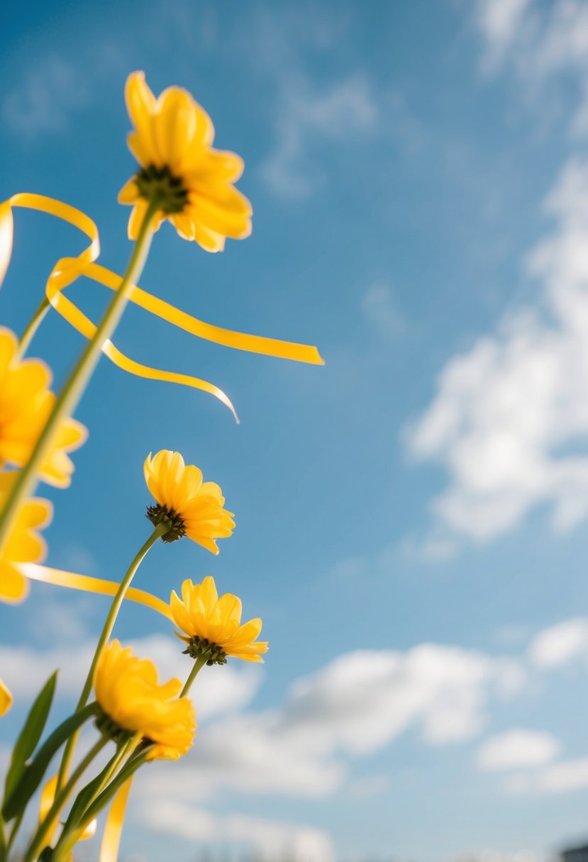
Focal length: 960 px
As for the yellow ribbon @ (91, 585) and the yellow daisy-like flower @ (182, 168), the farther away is the yellow ribbon.
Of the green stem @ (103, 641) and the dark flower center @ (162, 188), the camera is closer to the dark flower center.
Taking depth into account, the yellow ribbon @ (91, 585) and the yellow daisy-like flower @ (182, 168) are 17 cm apart.
